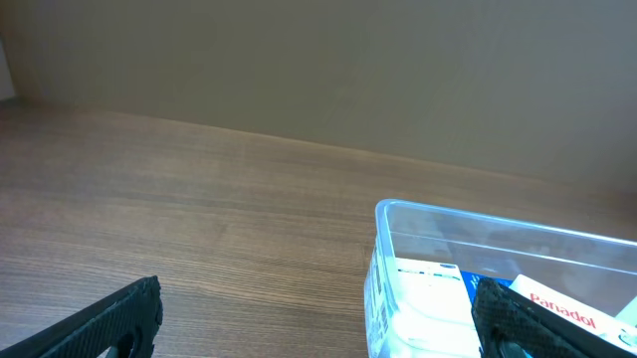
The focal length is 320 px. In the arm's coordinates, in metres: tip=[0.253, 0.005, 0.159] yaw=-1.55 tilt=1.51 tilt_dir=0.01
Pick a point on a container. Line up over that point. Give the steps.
Container: at (582, 263)
Going straight down, the gripper lands: below the image
Error right in the image ≈ 0.291 m
Error up in the image ≈ 0.178 m
Image right, in the arm's axes = (cos(yaw), sin(yaw)) = (cos(-1.55), sin(-1.55)) = (0.021, -1.000)
Image up, in the arm's axes = (-sin(yaw), cos(yaw)) = (1.000, 0.021)
Move = error right × image right + error up × image up = 0.291 × (0.021, -1.000) + 0.178 × (1.000, 0.021) = (0.184, -0.287) m
Goal = tip + move = (0.253, 0.005) + (0.184, -0.287) = (0.437, -0.282) m
Length of the move = √(0.184² + (-0.287)²) = 0.341 m
Lined up already (within 0.02 m)? 0.341 ≥ 0.02, so no
